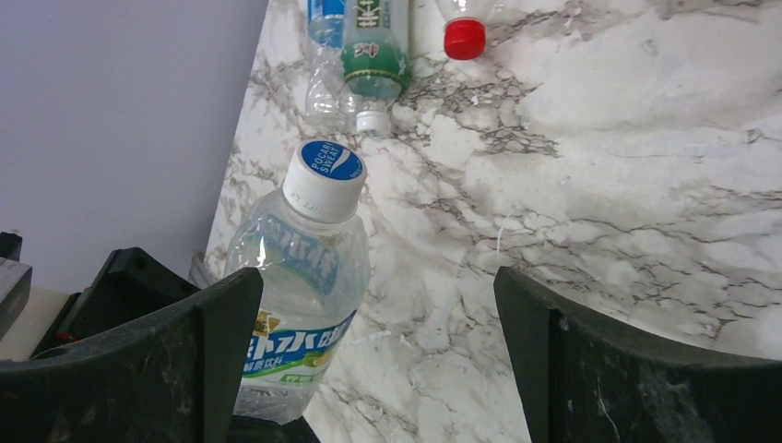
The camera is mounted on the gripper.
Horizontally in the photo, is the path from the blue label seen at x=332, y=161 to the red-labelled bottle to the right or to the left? right
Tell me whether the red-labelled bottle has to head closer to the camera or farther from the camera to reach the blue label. closer
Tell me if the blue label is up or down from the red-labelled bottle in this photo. down
